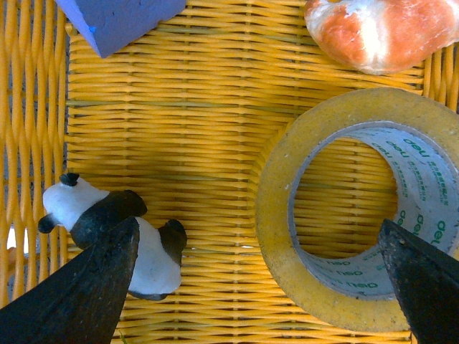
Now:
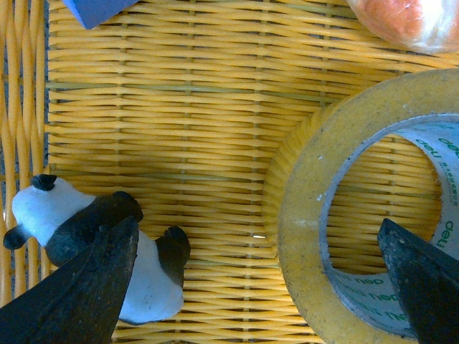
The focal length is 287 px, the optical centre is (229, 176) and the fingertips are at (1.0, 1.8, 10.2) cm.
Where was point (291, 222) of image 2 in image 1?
[265, 206]
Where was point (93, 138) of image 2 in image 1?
[105, 146]
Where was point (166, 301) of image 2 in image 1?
[167, 275]
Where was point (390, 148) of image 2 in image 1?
[353, 151]
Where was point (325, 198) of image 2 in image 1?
[292, 187]
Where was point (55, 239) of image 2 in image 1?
[80, 223]
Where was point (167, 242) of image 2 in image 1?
[167, 231]
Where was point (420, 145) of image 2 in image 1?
[376, 148]
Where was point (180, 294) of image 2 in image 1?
[179, 271]
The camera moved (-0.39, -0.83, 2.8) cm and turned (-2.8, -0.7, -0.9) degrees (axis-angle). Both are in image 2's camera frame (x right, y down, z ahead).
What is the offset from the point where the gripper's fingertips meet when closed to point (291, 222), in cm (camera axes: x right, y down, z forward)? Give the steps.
In image 1: (265, 206)
Lens distortion: small
With the camera's turn undone = (265, 206) rotated by (2.8, 0.7, 0.9) degrees = (268, 193)
Parallax in y = 193 - 222 = -29 px
Pixels from centre = 193 - 176 = 17 px
Depth = (focal length * move down - pixels from centre * move ahead) / parallax = (287 * (-0.83) - 17 * 2.8) / (-29) = (-238.21 - 47.6) / (-29) = -285.81 / (-29) = 9.9 cm
Right of the camera = (x - centre x) * depth / focal length = (291 - 229) * 9.9 / 287 = 2.1 cm
Down from the camera = (y - centre y) * depth / focal length = (222 - 176) * 9.9 / 287 = 1.6 cm
Offset = (right, down, depth) - fingertips = (2.1, 1.6, 9.9) - (1.0, 1.8, 10.2) = (1.1, -0.2, -0.3) cm
Between the fingers? yes
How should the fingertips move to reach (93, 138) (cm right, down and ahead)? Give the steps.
In image 1: (105, 146)
Lens distortion: small
With the camera's turn undone = (105, 146) rotated by (2.8, 0.7, 0.9) degrees = (109, 130)
Parallax in x = 109 - 93 = 16 px
Pixels from centre = 109 - 229 = -120 px
Depth = (focal length * move right - pixels from centre * move ahead) / parallax = (287 * (-0.39) - (-120) * 2.8) / 16 = (-111.93 - (-336)) / 16 = 224.07 / 16 = 14.0 cm
Right of the camera = (x - centre x) * depth / focal length = (93 - 229) * 14.0 / 287 = -6.6 cm
Down from the camera = (y - centre y) * depth / focal length = (138 - 176) * 14.0 / 287 = -1.9 cm
Offset = (right, down, depth) - fingertips = (-6.6, -1.9, 14.0) - (1.0, 1.8, 10.2) = (-7.6, -3.7, 3.8) cm
Between the fingers? no
